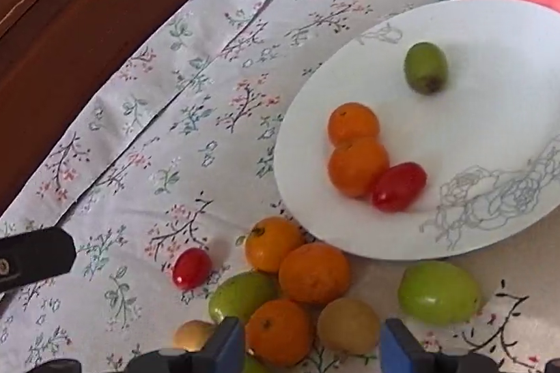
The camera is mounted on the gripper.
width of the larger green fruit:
1.4 in
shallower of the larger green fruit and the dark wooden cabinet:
the larger green fruit
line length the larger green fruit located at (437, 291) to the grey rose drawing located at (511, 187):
2.6 in
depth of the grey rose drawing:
9.1 in
